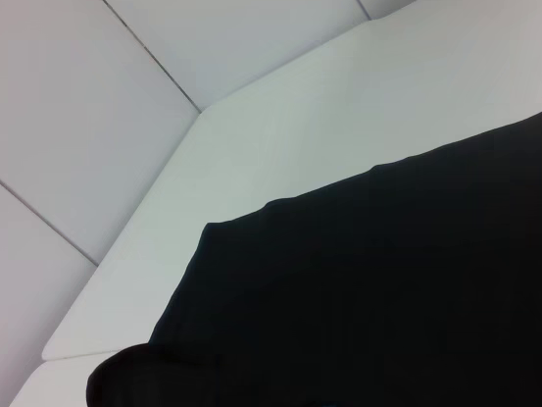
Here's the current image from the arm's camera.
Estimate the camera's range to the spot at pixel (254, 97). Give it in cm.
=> 104.1 centimeters
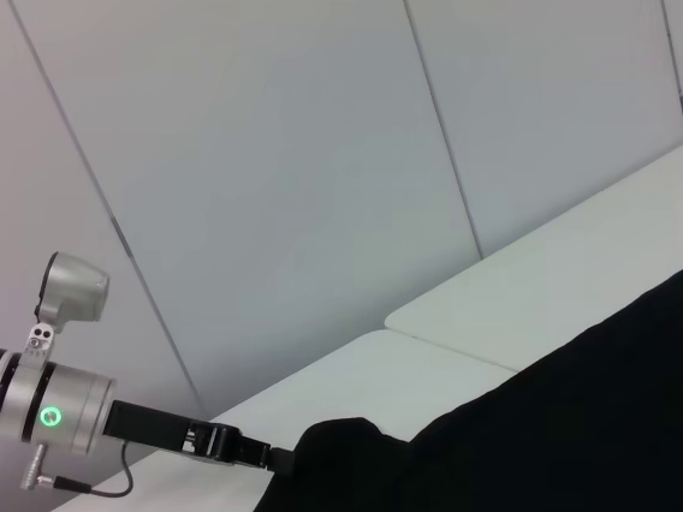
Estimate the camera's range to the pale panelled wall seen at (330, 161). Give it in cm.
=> 83.4 centimeters
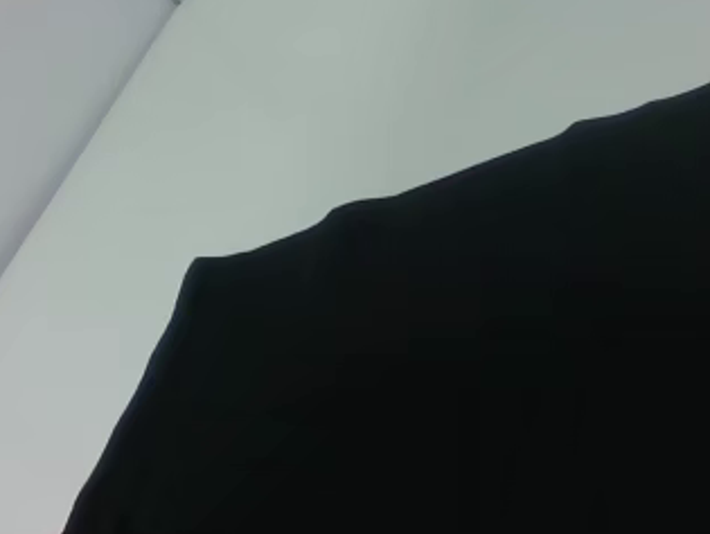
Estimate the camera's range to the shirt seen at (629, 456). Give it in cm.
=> 45.2 centimeters
